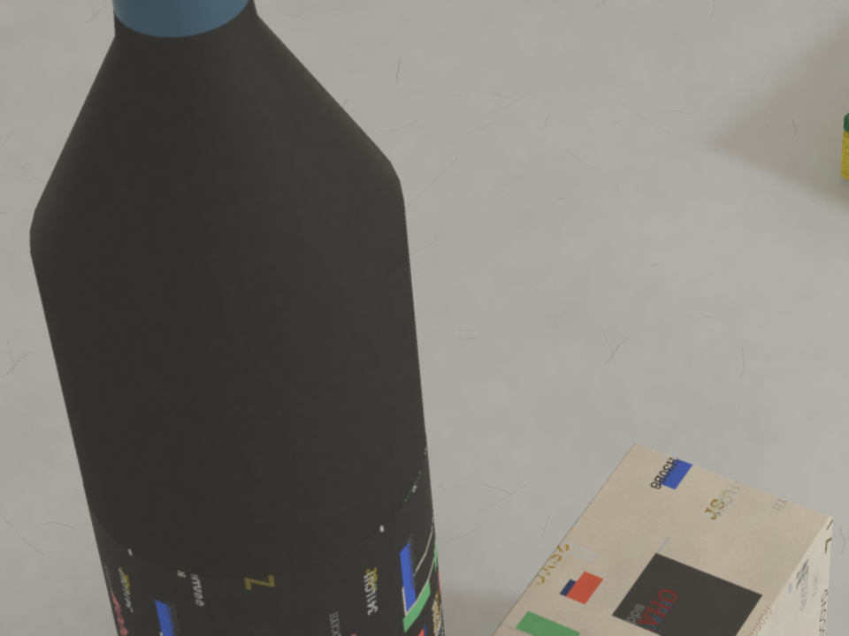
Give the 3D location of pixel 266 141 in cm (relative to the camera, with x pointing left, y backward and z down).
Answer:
(3.4, -53.9, -3.8)

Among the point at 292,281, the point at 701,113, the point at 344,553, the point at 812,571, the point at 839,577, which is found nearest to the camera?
the point at 292,281

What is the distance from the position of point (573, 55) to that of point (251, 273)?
1.574 feet

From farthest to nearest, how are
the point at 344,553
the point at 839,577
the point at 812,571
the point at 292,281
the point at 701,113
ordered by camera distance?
the point at 701,113 > the point at 839,577 > the point at 812,571 > the point at 344,553 > the point at 292,281

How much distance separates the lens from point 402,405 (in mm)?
595

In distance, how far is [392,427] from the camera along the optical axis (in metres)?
0.593

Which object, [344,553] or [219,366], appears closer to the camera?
[219,366]

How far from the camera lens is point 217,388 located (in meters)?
0.554

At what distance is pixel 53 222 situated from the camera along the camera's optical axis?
561mm

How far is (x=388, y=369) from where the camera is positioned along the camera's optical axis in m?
0.581

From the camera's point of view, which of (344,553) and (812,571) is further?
(812,571)

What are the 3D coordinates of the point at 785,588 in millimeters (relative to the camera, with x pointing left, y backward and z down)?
(-100, -687, 75)

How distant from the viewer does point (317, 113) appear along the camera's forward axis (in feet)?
1.812

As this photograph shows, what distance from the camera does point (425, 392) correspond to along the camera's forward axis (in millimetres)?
863

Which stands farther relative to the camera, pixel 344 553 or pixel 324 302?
pixel 344 553

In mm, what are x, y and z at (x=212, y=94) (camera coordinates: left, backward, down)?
(46, -532, -48)

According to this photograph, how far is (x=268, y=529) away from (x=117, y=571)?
55mm

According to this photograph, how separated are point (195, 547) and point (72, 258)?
0.269 ft

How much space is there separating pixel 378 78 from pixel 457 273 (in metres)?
0.125

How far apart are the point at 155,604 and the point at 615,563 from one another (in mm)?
146

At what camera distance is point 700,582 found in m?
0.690

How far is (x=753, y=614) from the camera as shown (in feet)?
2.233
